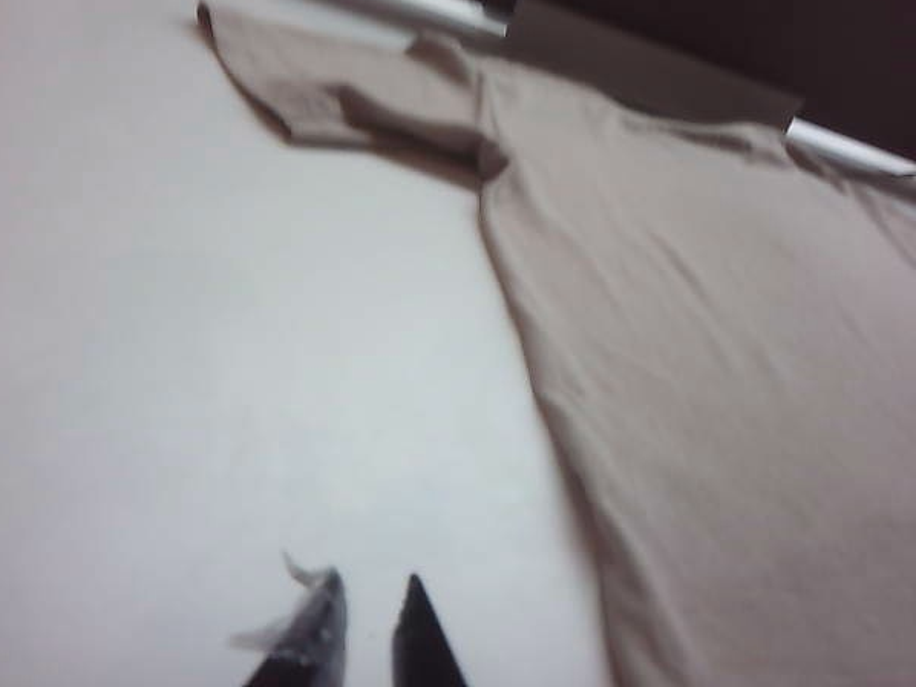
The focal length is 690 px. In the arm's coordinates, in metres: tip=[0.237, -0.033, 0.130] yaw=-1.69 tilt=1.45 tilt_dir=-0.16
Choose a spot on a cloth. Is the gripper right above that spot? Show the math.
Cloth: pixel (709, 292)
Where the gripper would land: below the image
Gap right in the image ≈ 0.221 m
Gap up in the image ≈ 0.321 m
Image right, in the arm's axes = (cos(yaw), sin(yaw)) = (cos(-1.69), sin(-1.69)) = (-0.119, -0.993)
Image up, in the arm's axes = (-sin(yaw), cos(yaw)) = (0.993, -0.119)
Move = gap right × image right + gap up × image up = 0.221 × (-0.119, -0.993) + 0.321 × (0.993, -0.119) = (0.292, -0.258) m
Goal = tip + move = (0.237, -0.033) + (0.292, -0.258) = (0.529, -0.291) m
Length of the move = √(0.292² + (-0.258)²) = 0.390 m
Lined up (within 0.02 m)? 0.390 ≥ 0.02, so no
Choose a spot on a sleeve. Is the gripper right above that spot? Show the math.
Sleeve: pixel (339, 92)
Where the gripper would land: below the image
Gap right in the image ≈ -0.038 m
Gap up in the image ≈ 0.390 m
Image right, in the arm's axes = (cos(yaw), sin(yaw)) = (cos(-1.69), sin(-1.69)) = (-0.119, -0.993)
Image up, in the arm's axes = (-sin(yaw), cos(yaw)) = (0.993, -0.119)
Move = gap right × image right + gap up × image up = -0.038 × (-0.119, -0.993) + 0.390 × (0.993, -0.119) = (0.392, -0.009) m
Goal = tip + move = (0.237, -0.033) + (0.392, -0.009) = (0.629, -0.042) m
Length of the move = √(0.392² + (-0.009)²) = 0.392 m
Lined up (within 0.02 m)? 0.392 ≥ 0.02, so no
